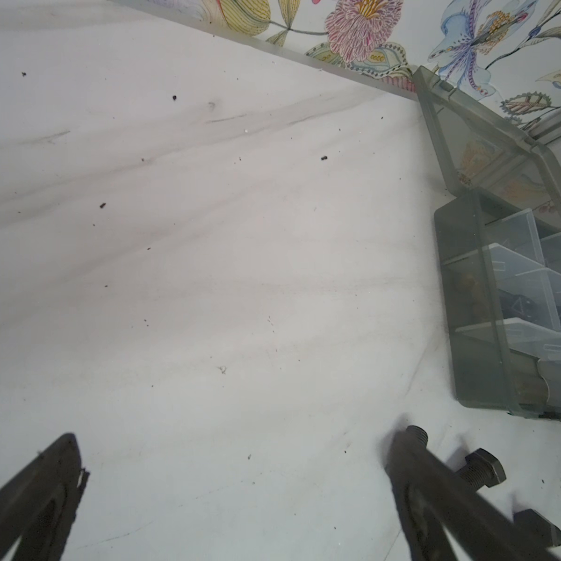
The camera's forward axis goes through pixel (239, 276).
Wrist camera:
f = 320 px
### I'm trying to figure out where the black hex-head screw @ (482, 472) is compared to the tips of the gripper fingers. Can you give me x, y, z in m? The axes follow the camera: x right, y down, z forward.
0.192, 0.095, 0.150

